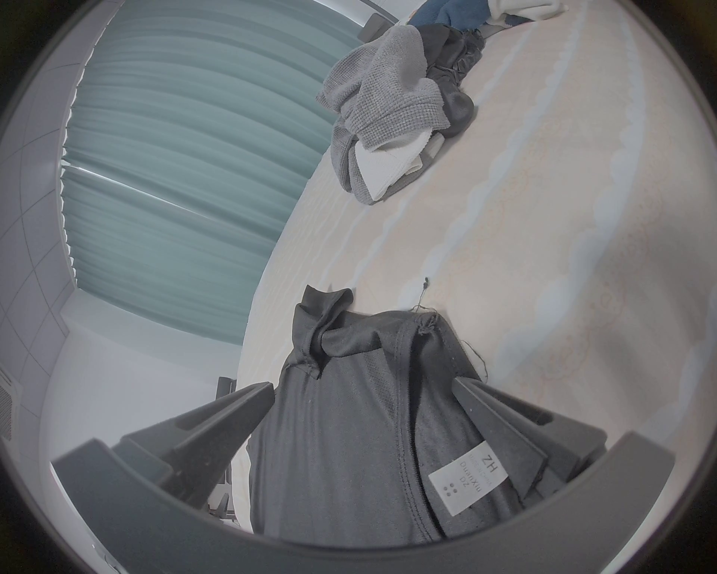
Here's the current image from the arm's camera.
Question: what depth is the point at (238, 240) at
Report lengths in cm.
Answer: Roughly 141.5 centimeters.

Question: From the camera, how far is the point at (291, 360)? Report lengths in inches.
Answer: Roughly 10.0 inches.

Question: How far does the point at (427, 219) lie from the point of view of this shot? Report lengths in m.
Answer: Roughly 0.147 meters.

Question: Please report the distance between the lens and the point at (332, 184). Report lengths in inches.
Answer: Roughly 17.7 inches.

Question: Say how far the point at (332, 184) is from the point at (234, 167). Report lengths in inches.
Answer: Roughly 45.0 inches.

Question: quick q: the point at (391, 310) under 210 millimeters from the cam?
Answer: Yes.

